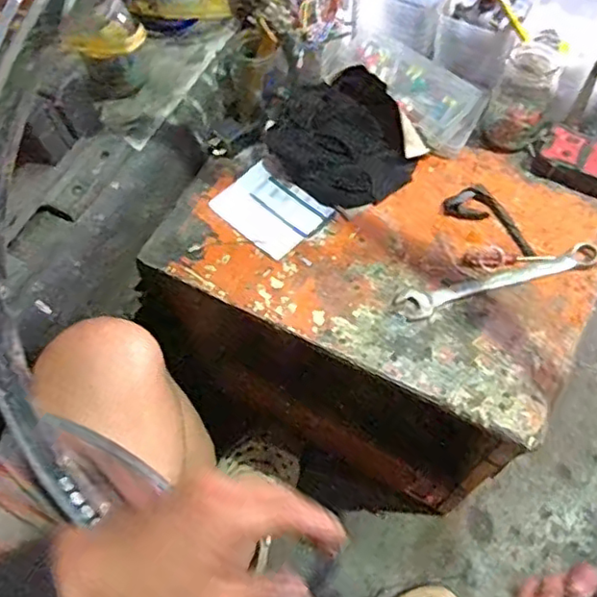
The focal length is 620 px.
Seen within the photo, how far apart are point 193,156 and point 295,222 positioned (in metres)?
0.138

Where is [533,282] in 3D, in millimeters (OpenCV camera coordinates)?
(234, -16, 613)

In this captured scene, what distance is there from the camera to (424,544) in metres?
0.954

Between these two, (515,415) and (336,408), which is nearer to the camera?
(515,415)

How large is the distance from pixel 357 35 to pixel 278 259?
293mm

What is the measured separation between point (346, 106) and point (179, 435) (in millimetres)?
393

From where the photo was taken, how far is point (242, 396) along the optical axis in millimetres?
978

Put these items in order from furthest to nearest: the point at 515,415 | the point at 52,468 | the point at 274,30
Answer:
the point at 274,30 > the point at 515,415 > the point at 52,468

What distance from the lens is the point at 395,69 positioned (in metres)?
0.692

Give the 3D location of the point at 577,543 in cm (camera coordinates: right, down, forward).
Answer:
(42.2, 37.1, 93.3)

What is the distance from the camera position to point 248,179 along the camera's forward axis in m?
0.688

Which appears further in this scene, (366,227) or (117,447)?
(366,227)

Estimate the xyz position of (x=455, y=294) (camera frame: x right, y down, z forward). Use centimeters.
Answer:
(15.5, -0.4, 61.0)

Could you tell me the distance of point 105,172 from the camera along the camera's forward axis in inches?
23.80

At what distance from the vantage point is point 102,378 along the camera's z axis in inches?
20.16

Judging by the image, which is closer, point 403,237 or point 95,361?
point 95,361

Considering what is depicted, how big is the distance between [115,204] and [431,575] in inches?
28.15

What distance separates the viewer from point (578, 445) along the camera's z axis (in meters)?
1.007

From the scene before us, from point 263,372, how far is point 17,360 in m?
0.542

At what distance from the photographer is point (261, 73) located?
2.142 feet

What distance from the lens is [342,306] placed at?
0.617m

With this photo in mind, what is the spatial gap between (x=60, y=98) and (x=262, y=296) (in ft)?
0.857

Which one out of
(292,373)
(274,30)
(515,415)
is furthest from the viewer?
(292,373)
